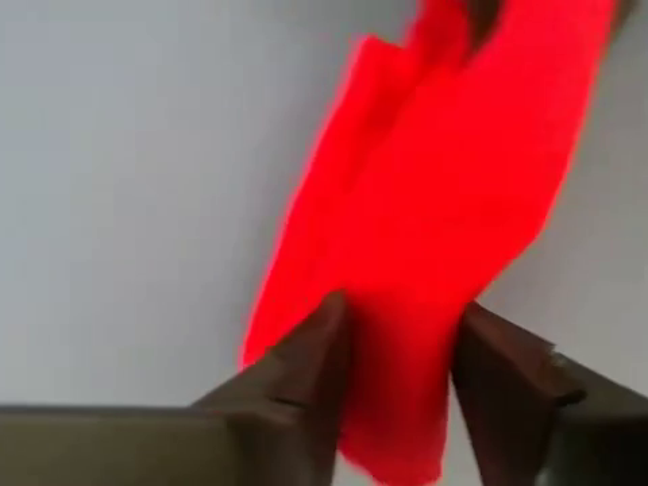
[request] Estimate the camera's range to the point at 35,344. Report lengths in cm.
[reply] 11.8
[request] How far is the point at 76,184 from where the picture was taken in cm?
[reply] 11.7
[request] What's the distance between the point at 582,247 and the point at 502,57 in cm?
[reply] 6.2
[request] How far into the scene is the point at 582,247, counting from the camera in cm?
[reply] 12.4
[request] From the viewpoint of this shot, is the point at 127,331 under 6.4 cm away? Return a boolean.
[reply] false
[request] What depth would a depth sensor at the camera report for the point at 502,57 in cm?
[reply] 9.9
